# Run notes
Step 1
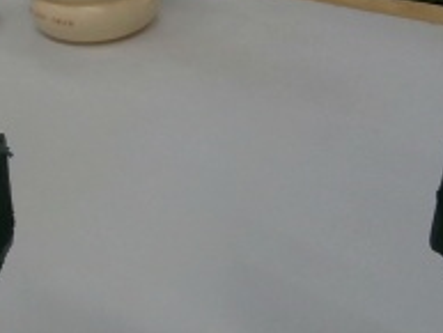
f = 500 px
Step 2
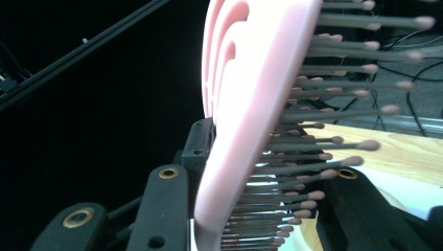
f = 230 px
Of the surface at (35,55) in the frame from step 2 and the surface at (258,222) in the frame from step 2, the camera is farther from the surface at (35,55) in the frame from step 2.
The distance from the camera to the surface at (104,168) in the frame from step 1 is 256 millimeters.
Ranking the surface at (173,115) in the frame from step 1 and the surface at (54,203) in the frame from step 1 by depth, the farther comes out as the surface at (173,115) in the frame from step 1.
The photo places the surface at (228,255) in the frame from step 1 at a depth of 215 millimeters.
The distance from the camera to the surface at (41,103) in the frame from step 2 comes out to 811 millimeters.
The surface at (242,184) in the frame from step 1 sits 250 millimeters from the camera.
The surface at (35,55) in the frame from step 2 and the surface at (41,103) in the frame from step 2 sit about 178 millimeters from each other.
